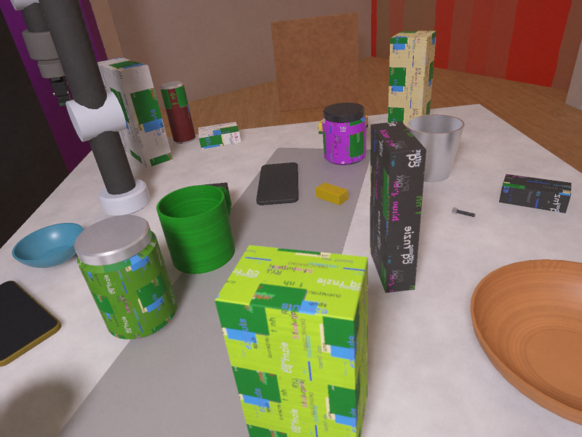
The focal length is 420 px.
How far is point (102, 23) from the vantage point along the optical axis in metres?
2.425

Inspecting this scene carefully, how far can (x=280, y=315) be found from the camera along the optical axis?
26.5 cm

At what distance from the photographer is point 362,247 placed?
0.579 meters

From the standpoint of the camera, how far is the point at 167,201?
1.881 feet

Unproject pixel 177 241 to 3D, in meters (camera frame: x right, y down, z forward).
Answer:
(-0.146, 0.029, 0.536)

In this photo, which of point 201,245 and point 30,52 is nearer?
point 201,245

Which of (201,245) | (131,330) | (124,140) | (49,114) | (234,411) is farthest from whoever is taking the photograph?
(49,114)

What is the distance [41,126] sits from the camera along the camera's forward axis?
3.233 ft

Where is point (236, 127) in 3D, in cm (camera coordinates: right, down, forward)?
(-12.7, -21.0, 96.6)

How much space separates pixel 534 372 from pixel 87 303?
508mm

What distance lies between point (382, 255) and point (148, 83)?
23.53 inches

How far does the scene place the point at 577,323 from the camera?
1.397 ft

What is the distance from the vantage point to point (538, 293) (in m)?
0.445

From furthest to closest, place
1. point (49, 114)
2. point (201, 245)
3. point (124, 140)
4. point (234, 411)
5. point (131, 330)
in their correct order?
1. point (49, 114)
2. point (124, 140)
3. point (201, 245)
4. point (131, 330)
5. point (234, 411)

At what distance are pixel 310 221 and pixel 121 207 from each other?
1.064 ft

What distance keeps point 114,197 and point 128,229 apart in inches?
11.58

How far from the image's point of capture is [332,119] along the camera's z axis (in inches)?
29.96

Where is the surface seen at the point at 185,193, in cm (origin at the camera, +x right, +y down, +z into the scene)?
(-15.0, -3.5, 58.9)

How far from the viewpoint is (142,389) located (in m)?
0.413

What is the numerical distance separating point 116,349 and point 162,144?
52.7 cm

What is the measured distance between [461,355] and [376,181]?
0.201m

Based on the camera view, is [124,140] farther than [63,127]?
No
